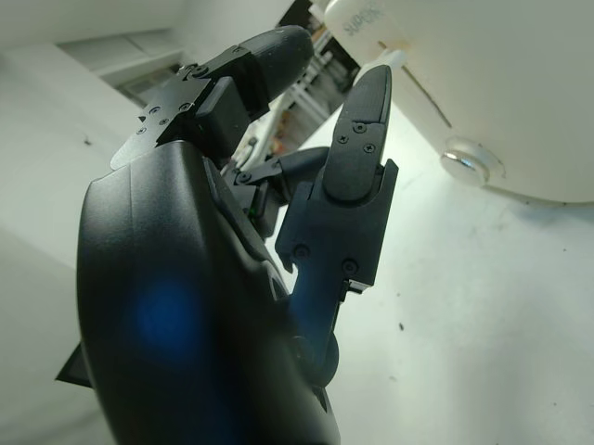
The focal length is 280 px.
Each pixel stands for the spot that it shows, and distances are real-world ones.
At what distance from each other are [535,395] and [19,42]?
282.6 centimetres

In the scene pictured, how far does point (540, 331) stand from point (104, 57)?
9.955 ft

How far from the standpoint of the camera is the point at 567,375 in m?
0.109

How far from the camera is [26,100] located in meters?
1.639

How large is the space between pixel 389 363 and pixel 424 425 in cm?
3.8

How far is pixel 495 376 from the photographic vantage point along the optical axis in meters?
0.129

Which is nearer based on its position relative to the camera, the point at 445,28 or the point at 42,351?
the point at 445,28

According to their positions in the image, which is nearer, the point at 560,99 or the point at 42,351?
the point at 560,99

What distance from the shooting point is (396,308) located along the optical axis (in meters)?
0.194

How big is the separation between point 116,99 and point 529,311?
100.22 inches

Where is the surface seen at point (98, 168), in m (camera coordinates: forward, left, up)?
(1.736, 1.206, 0.297)

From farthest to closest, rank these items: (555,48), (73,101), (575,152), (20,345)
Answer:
(73,101) → (20,345) → (575,152) → (555,48)

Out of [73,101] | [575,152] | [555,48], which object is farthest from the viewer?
[73,101]

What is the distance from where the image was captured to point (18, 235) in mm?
1314

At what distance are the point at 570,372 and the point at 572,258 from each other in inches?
2.14

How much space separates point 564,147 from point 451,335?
0.108m

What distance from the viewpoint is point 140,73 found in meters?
2.565

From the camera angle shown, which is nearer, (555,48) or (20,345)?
(555,48)

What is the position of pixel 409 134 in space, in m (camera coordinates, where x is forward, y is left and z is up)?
(0.317, -0.138, 0.093)

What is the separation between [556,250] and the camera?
0.139 metres

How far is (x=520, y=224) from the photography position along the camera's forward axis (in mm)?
161

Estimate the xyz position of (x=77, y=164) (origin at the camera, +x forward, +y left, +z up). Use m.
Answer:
(1.659, 1.285, 0.307)

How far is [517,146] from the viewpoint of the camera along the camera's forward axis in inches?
5.17
